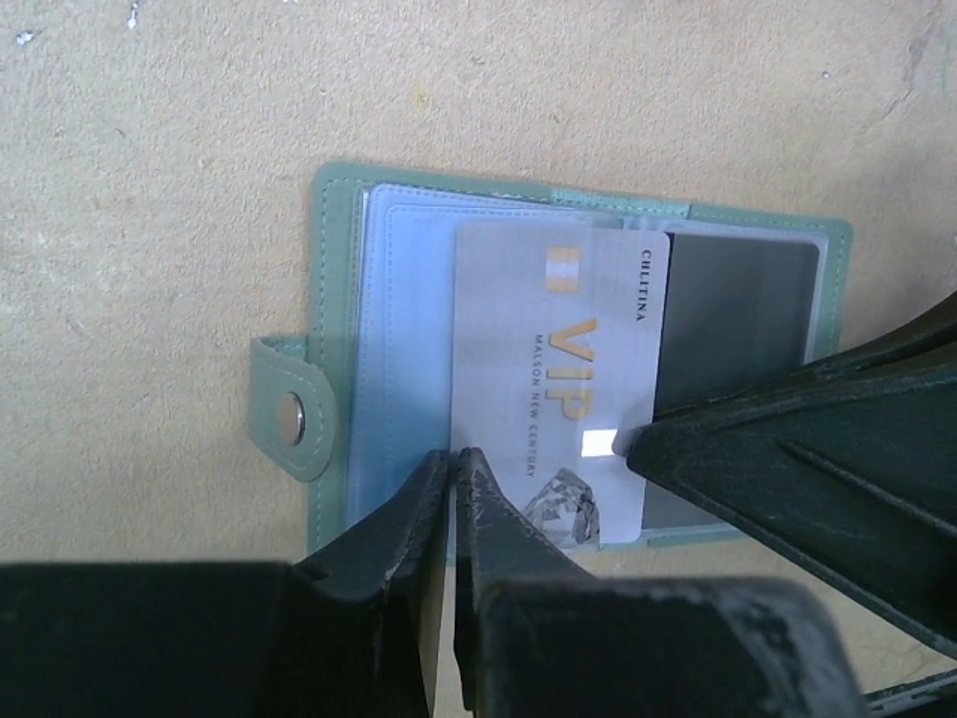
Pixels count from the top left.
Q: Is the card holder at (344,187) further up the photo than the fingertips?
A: yes
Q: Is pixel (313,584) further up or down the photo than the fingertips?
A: down
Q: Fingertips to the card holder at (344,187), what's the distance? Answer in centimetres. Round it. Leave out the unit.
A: 7
